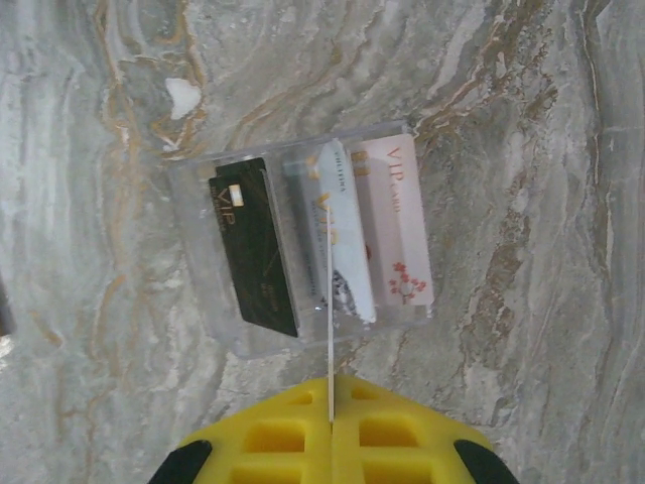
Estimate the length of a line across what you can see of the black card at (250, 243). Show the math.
Actual size ≈ 9.0 cm
Edges: (234, 162), (268, 328)
Size in the image = √((268 − 234)² + (328 − 162)²) = 169 px
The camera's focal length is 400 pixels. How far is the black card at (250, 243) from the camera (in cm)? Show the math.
Depth = focal length × actual size ÷ size in the image = 400 × 9.0 ÷ 169 = 21.3 cm
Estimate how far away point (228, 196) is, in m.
0.207
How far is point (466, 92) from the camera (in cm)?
25.6
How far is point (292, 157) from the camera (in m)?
0.208
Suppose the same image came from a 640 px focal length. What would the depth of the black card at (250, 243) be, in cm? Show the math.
Depth = focal length × actual size ÷ size in the image = 640 × 9.0 ÷ 169 = 34.1 cm
